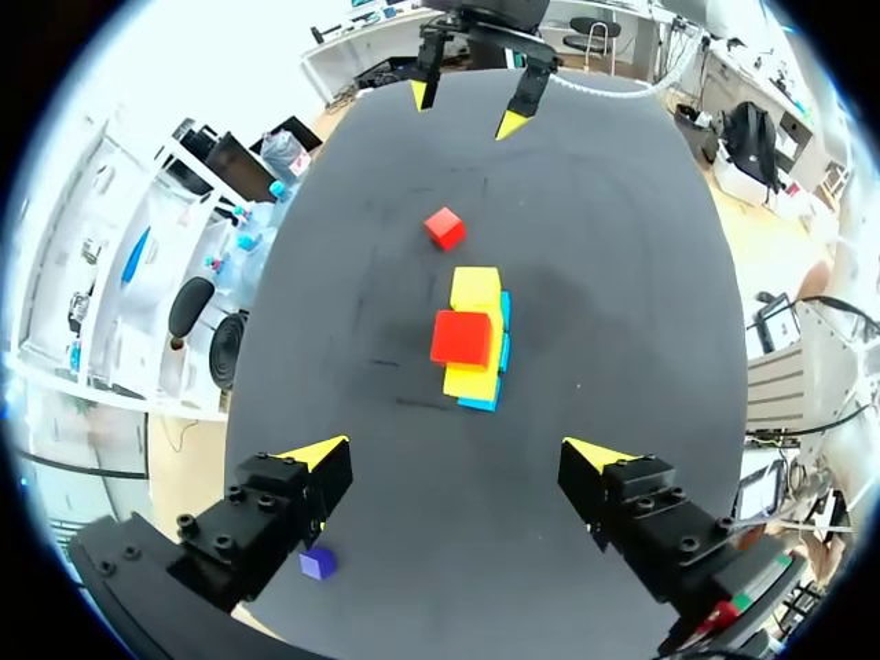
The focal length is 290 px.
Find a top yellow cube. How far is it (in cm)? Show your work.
Position in the image: (475, 282)
Opposite edges: (451, 288), (501, 288)
Apparent size = 501 - 451 = 50 px
Actual size ≈ 3.5 cm
Depth = focal length · actual size / apparent size = 290 · 3.5 / 50 = 20.3 cm
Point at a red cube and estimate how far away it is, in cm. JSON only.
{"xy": [444, 226], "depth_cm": 29.3}
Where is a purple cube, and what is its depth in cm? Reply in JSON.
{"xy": [316, 563], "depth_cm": 22.1}
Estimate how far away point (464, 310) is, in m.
0.20
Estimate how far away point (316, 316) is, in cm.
33.5
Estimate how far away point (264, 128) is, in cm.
145.1
